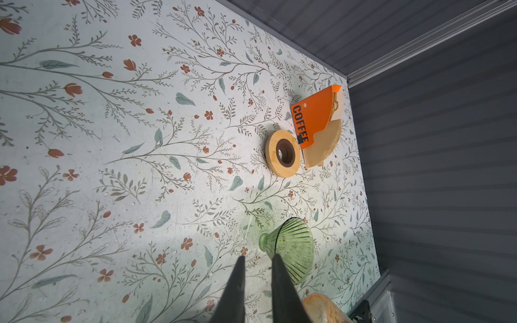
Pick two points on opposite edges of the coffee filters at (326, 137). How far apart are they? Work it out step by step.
True size ≈ 13.8 cm
Edges: (305, 167), (341, 119)
Size in pixels = √((341 − 305)² + (167 − 119)²) = 60 px
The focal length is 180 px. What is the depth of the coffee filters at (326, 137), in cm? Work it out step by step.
Distance from the camera = focal length × true size ÷ size in pixels = 180 × 13.8 ÷ 60 = 41.4 cm
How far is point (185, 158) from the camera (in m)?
0.288
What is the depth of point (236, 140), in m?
0.354
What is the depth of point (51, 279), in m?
0.185
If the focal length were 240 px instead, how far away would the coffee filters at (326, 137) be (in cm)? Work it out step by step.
Distance from the camera = focal length × true size ÷ size in pixels = 240 × 13.8 ÷ 60 = 55.2 cm
